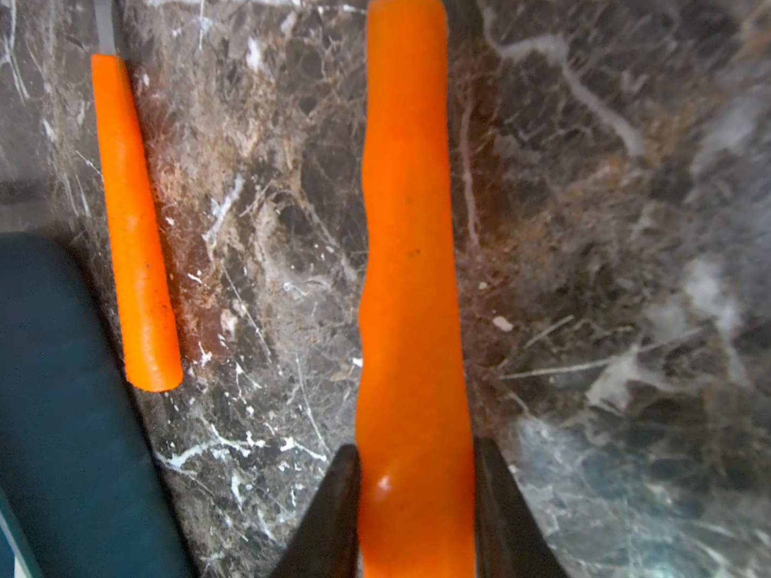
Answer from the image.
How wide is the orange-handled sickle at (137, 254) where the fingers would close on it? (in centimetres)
2.0 centimetres
